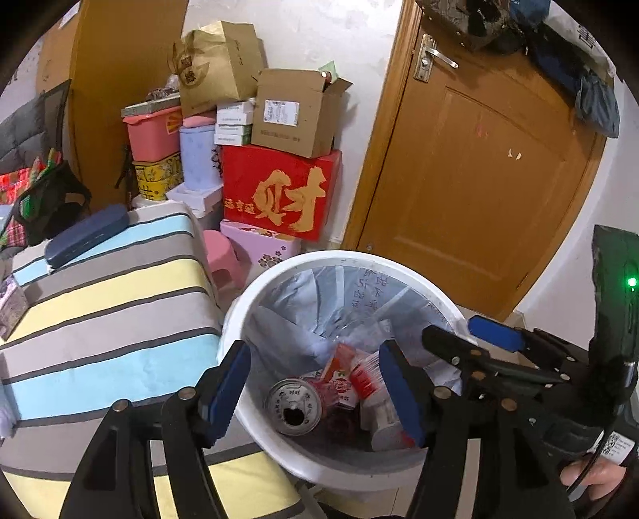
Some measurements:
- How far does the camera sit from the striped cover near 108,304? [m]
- 0.175 m
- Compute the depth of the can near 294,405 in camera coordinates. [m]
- 0.172 m
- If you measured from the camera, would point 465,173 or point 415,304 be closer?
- point 415,304
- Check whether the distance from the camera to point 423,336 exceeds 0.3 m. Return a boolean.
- false
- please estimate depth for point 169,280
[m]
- 0.213 m
